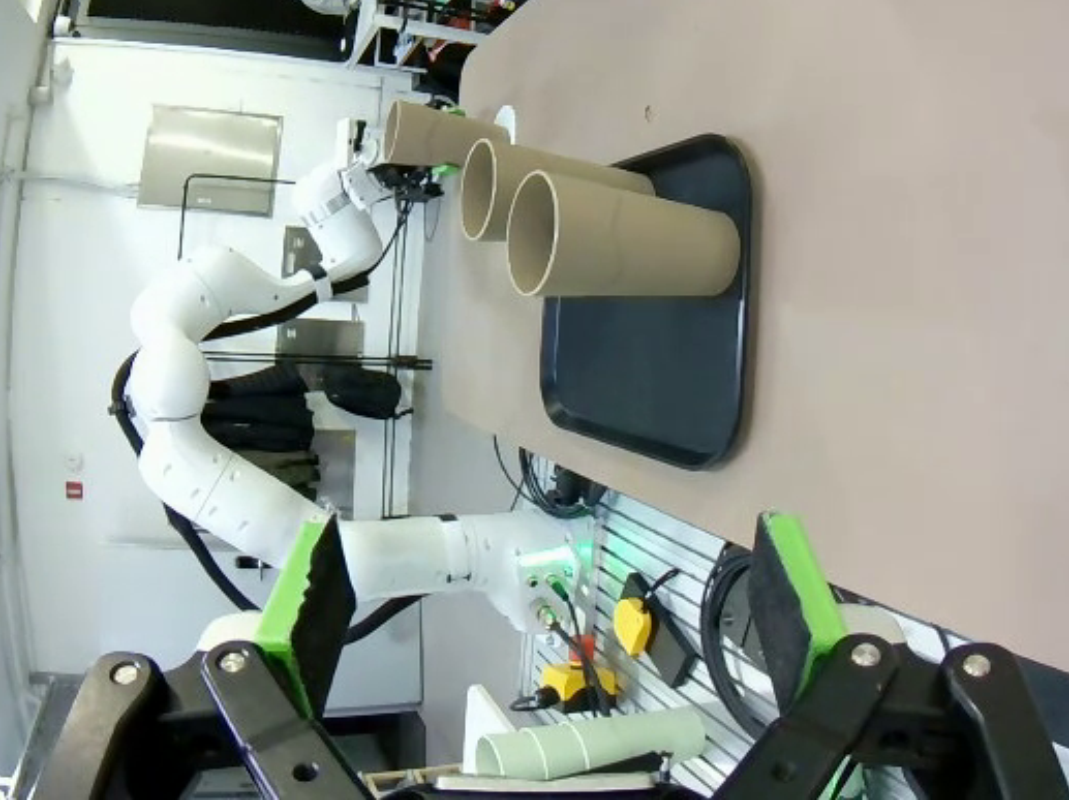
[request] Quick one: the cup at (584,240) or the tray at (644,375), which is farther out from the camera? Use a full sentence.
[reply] Given the tray at (644,375) and the cup at (584,240), the farther one from the lens is the tray.
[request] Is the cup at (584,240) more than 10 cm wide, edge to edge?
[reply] no
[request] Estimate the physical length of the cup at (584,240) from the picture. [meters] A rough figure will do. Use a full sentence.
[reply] Along its longest axis, the cup at (584,240) measures 0.17 m.
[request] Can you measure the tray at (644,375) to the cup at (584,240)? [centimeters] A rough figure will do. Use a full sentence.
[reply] The tray at (644,375) and the cup at (584,240) are 21 cm apart.
